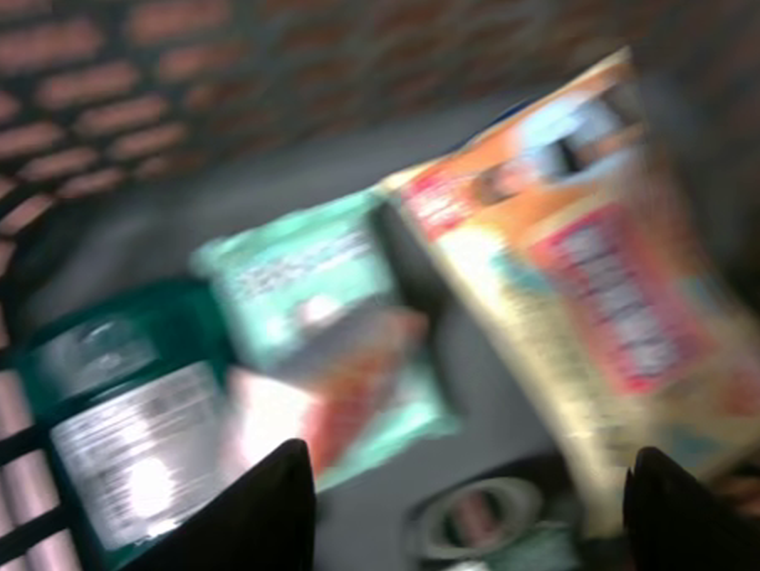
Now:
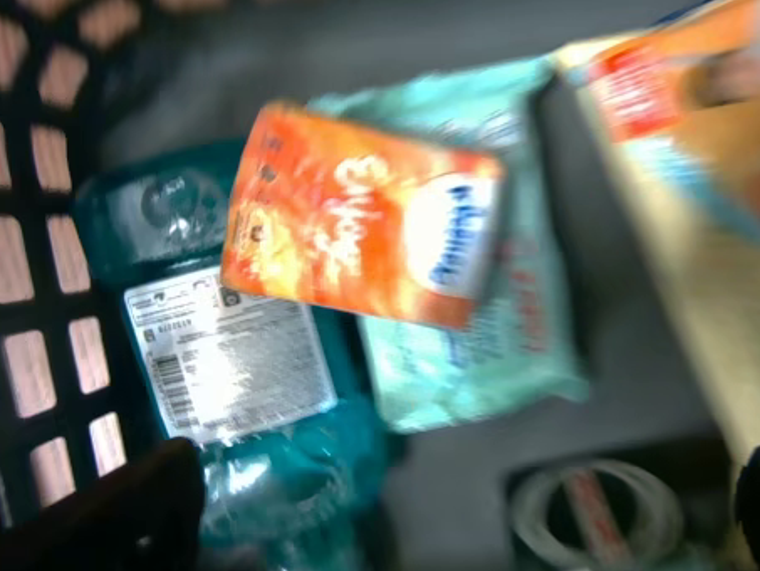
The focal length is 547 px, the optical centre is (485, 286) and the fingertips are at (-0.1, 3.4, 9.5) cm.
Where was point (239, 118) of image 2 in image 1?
[140, 269]
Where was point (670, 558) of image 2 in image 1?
[528, 532]
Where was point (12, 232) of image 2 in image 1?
out of view
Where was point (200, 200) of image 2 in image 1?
[125, 336]
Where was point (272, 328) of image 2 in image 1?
[199, 424]
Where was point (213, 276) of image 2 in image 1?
[141, 394]
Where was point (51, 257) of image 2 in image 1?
out of view
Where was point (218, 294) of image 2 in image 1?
[148, 407]
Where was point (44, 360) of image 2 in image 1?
out of view
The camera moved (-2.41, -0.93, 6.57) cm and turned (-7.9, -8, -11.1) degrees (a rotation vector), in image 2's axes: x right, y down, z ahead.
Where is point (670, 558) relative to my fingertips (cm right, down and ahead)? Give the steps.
In image 1: (528, 532)
Lens distortion: small
Corrected for the turn = (528, 532) rotated by (7.9, 8, 11.1) degrees = (562, 460)
Shift in x = 562 - 670 = -108 px
Pixels from centre = 562 - 485 = 77 px
Depth = (focal length * move right - pixels from centre * move ahead) / shift = (547 * (-2.41) - 77 * 6.57) / (-108) = (-1318.27 - 505.89) / (-108) = -1824.16 / (-108) = 16.9 cm
Right of the camera = (x - centre x) * depth / focal length = (670 - 485) * 16.9 / 547 = 5.7 cm
Down from the camera = (y - centre y) * depth / focal length = (558 - 286) * 16.9 / 547 = 8.4 cm
Offset = (right, down, depth) - fingertips = (5.7, 8.4, 16.9) - (-0.1, 3.4, 9.5) = (5.8, 5.0, 7.4) cm
Would the fingertips close on that exact spot? no
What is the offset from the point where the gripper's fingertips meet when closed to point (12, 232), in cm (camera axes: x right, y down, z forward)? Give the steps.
In image 1: out of view, so can't triangulate
Depth ≈ 16.4 cm
Right of the camera ≈ -14.4 cm
Down from the camera ≈ -1.6 cm
Offset = (right, down, depth) - fingertips = (-14.4, -1.6, 16.4) - (-0.1, 3.4, 9.5) = (-14.3, -5.0, 6.9) cm
Would the fingertips close on that exact spot? no
